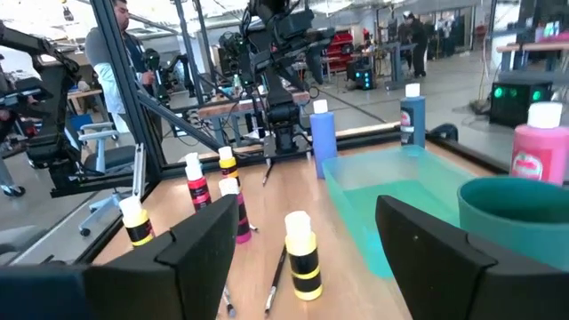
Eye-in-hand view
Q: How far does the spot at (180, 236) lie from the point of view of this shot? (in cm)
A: 7.0
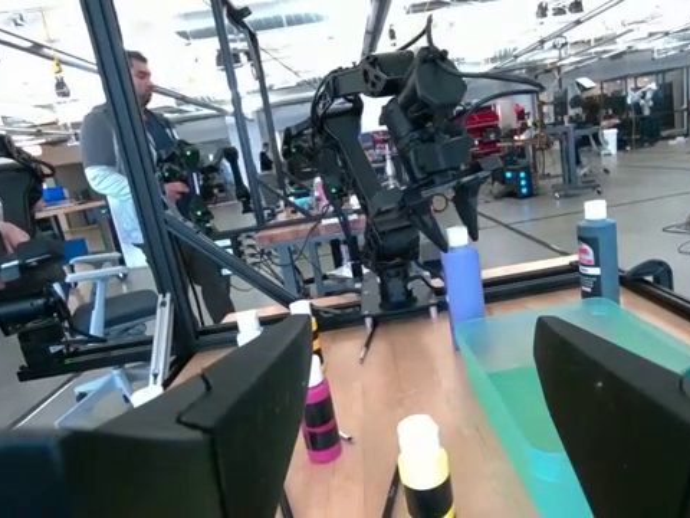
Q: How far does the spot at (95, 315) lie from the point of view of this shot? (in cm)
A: 222.0
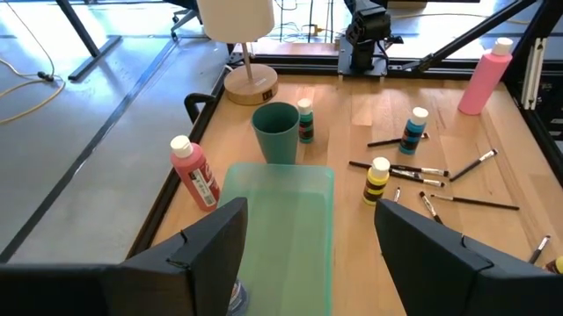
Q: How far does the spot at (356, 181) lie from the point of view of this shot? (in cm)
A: 55.0
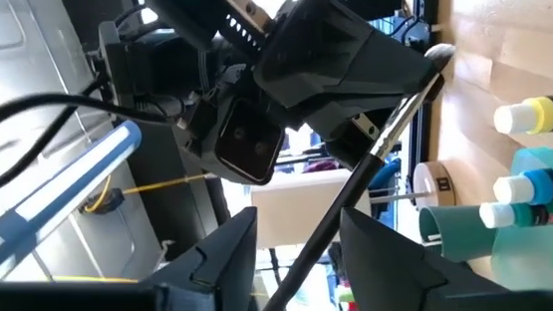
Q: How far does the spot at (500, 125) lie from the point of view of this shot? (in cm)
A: 31.4
